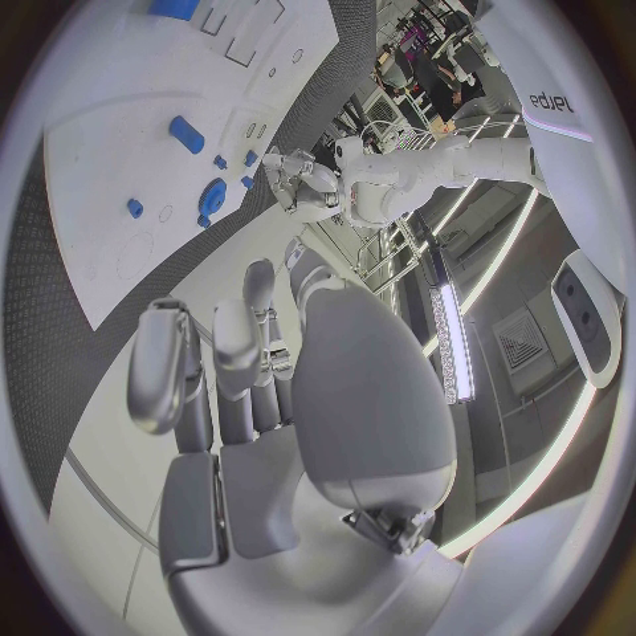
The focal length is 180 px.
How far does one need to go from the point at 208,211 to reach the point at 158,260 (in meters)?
0.111

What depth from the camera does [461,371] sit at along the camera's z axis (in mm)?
460

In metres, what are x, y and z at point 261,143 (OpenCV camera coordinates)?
(-0.097, -0.275, 0.280)

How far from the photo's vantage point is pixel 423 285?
255.5cm

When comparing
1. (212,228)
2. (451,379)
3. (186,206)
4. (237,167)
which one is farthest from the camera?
(451,379)

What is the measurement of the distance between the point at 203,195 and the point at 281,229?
1048 millimetres

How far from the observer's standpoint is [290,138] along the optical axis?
0.380 metres

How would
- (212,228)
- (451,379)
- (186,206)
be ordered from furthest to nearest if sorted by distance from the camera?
(451,379) > (212,228) > (186,206)

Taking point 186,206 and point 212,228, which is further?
point 212,228

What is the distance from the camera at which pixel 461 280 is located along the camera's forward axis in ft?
7.352

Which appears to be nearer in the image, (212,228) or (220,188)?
(220,188)

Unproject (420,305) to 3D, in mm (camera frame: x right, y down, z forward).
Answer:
(1734, -167, 2535)

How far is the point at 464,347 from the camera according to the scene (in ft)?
1.541

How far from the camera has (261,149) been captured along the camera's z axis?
29.9 centimetres

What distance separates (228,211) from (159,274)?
7.94 inches

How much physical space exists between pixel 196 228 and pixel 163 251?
82 millimetres

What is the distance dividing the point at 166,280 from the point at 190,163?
0.216 metres

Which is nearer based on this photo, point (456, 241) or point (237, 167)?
point (237, 167)

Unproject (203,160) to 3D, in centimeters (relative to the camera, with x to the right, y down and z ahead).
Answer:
(-15.2, -17.8, 18.8)

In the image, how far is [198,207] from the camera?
251 millimetres

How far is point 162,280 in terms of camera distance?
281 mm

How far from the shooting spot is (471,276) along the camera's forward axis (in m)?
2.110

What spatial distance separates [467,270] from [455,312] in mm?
2677
